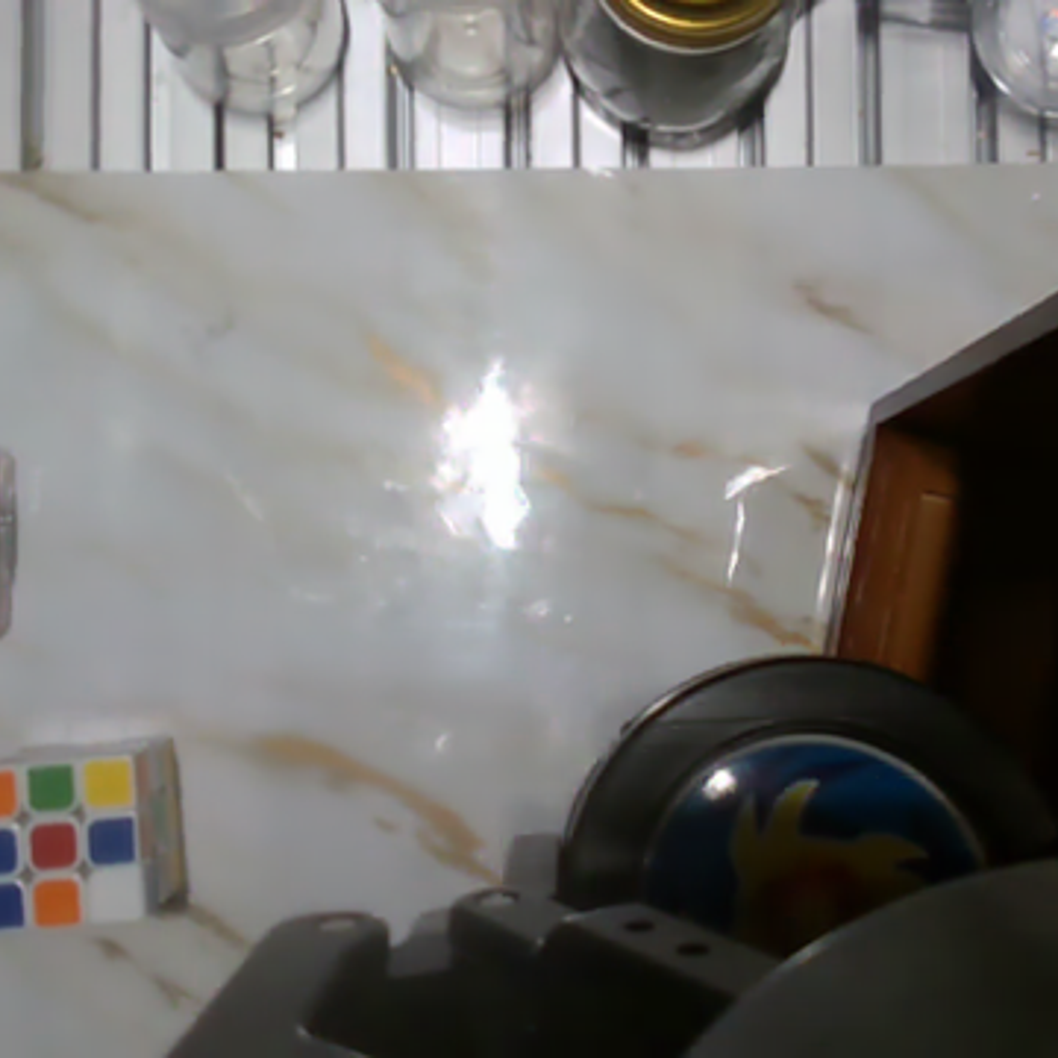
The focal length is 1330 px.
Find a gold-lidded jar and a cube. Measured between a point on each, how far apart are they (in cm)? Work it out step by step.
Gold-lidded jar: pixel (677, 60), depth: about 44.6 cm
Cube: pixel (74, 809), depth: about 43.9 cm
Gap across the image: about 31.9 cm
Depth gap = 44.6 - 43.9 = 0.7 cm
Straight-line distance = sqrt(gap across the image^2 + depth gap^2) = sqrt(31.9^2 + 0.7^2) = 31.9 cm
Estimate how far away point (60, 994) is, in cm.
49.0
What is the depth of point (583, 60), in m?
0.486
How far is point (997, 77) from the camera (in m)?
0.511
